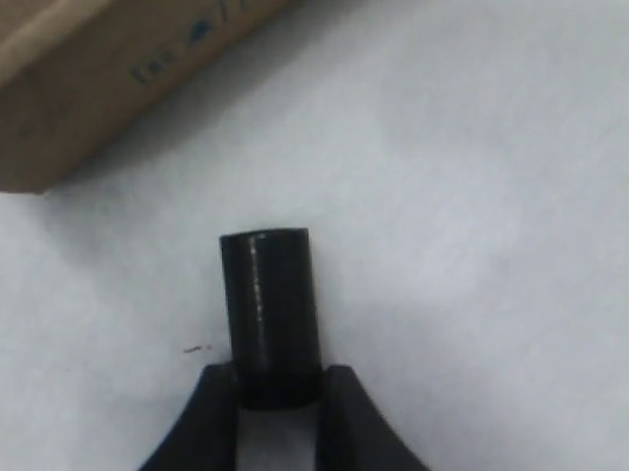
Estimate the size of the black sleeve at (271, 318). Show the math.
True size ≈ 3.4 cm
Opposite edges: (263, 229), (281, 408)
Size in pixels = √((281 − 263)² + (408 − 229)²) = 180 px
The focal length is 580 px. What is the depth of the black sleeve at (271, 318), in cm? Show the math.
Distance from the camera = focal length × true size / size in pixels = 580 × 3.4 / 180 = 11.0 cm
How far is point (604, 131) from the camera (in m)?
0.128
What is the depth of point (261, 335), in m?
0.111
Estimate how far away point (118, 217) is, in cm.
12.7
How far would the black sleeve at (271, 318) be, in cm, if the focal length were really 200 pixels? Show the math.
Distance from the camera = focal length × true size / size in pixels = 200 × 3.4 / 180 = 3.8 cm
